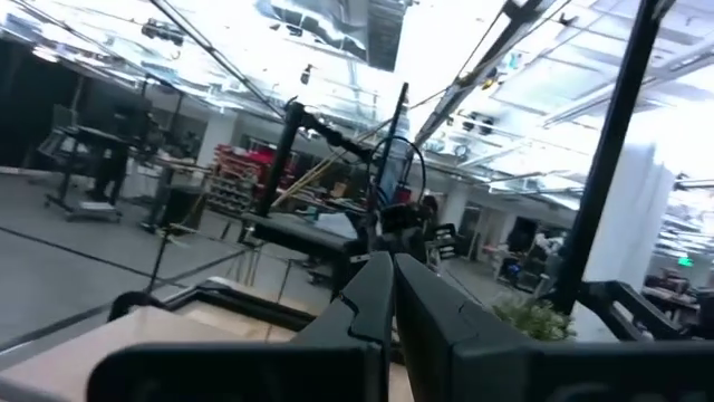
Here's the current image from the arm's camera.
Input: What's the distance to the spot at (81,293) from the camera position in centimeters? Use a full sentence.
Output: Relative to the camera, the spot at (81,293) sits at a depth of 201 centimeters.
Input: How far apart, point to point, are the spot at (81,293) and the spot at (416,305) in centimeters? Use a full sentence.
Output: The distance from the spot at (81,293) to the spot at (416,305) is 255 centimeters.
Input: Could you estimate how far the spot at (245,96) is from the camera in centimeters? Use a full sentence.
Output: The camera sees the spot at (245,96) at a depth of 437 centimeters.
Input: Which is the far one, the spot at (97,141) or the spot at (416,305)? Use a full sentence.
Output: Between the spot at (97,141) and the spot at (416,305), the object deeper in the scene is the spot at (97,141).
